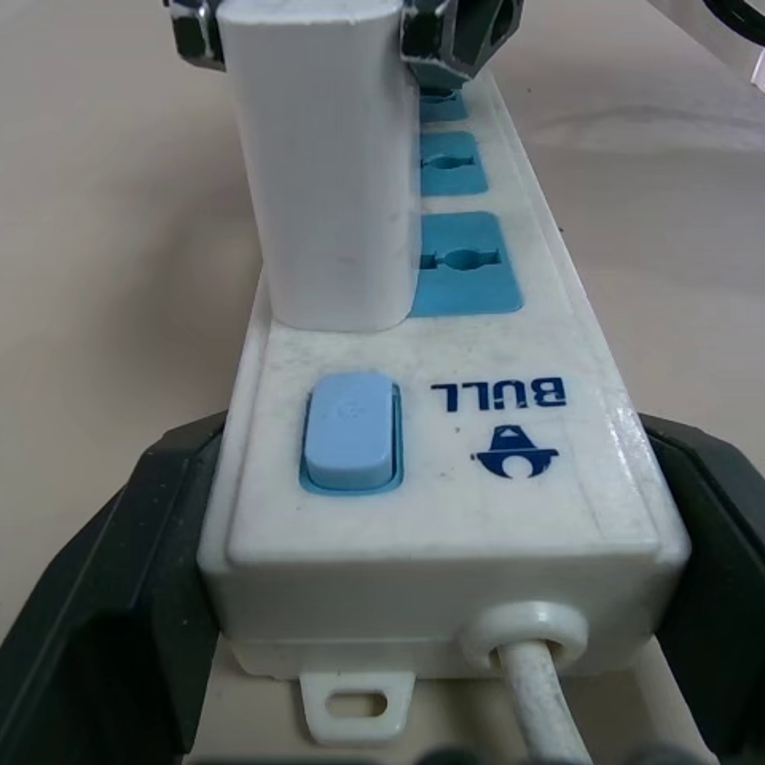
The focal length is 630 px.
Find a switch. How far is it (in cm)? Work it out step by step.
Location: (351, 415)
Endpoints: (306, 431), (394, 431)
Apparent size = 394 - 306 = 88 px
Actual size ≈ 1.1 cm
Depth = focal length · actual size / apparent size = 630 · 1.1 / 88 = 7.9 cm
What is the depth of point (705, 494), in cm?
7.0
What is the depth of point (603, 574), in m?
0.070
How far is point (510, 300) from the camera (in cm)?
9.9
